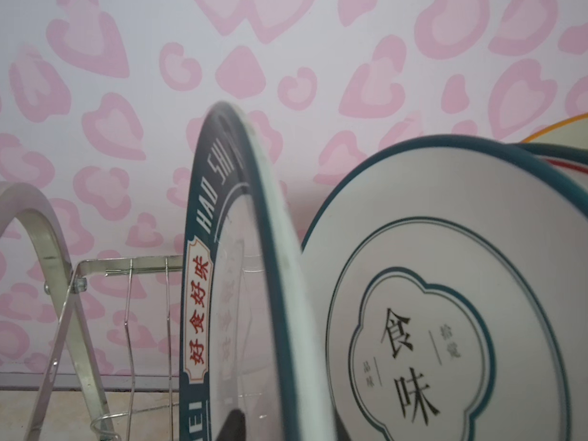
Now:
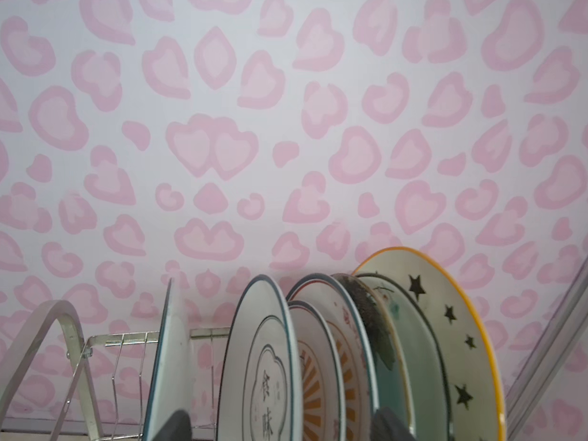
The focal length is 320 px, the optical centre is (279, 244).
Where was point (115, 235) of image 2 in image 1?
[100, 126]
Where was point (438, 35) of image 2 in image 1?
out of view
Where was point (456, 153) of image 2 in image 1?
out of view
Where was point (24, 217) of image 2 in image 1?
out of view
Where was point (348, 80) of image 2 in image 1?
out of view
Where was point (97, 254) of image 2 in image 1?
[74, 155]
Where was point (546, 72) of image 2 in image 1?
out of view
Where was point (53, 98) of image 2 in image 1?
out of view
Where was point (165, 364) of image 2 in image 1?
moved
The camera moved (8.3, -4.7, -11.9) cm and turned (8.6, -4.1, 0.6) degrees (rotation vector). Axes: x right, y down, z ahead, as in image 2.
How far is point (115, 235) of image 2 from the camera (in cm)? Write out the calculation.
Same point in image 1: (100, 126)
Lens distortion: small, but non-square pixels can throw off triangulation
Depth by eye ≈ 47.2 cm
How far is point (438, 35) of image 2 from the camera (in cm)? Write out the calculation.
Same point in image 1: out of view, so can't triangulate
Depth by eye ≈ 38.3 cm
